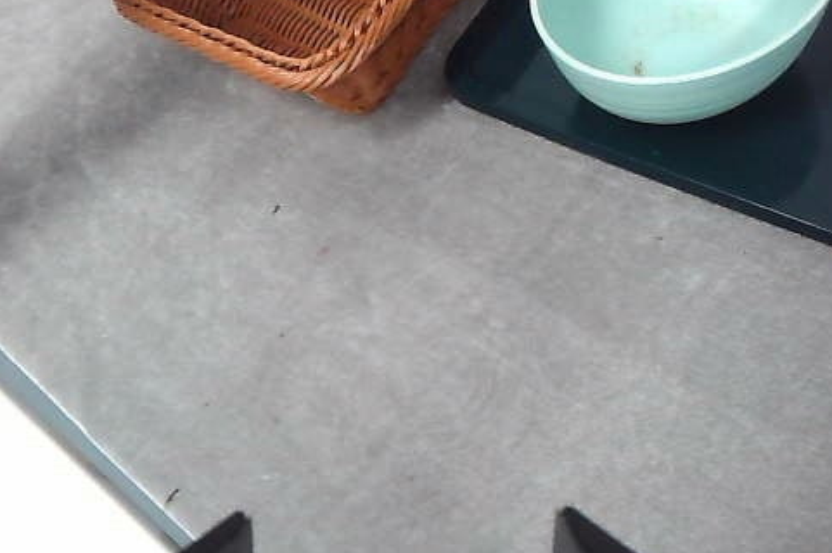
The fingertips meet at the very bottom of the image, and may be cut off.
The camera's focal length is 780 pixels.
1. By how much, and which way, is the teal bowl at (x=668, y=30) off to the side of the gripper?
That's 12.6 cm right.
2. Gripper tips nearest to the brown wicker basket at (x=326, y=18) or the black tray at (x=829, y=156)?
The closer one is the black tray.
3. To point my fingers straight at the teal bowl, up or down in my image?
Up, in its own frame.
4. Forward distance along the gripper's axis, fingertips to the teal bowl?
29.4 cm along the approach axis.
